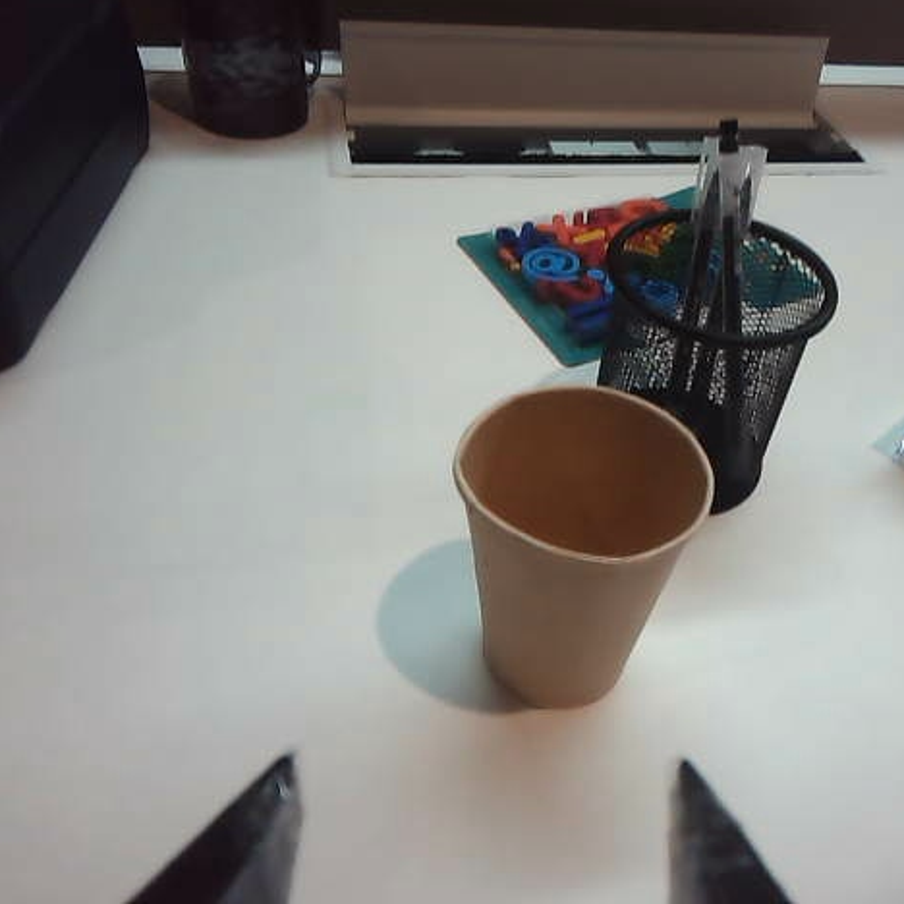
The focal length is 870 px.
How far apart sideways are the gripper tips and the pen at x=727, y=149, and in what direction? right: 6.7 cm
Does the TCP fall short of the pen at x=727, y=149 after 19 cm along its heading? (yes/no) yes
